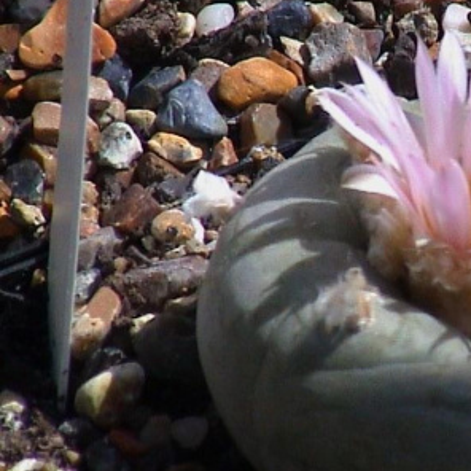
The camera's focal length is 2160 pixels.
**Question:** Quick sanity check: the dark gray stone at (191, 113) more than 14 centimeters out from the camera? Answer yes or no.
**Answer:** Yes.

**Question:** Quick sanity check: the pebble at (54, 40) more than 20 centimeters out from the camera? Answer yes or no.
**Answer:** Yes.

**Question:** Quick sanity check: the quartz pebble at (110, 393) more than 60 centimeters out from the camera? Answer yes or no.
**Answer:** No.

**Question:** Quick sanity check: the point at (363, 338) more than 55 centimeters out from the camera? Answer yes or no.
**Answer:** No.

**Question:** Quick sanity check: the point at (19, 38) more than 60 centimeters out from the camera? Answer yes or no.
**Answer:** No.

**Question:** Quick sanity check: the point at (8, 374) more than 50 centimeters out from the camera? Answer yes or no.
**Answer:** No.

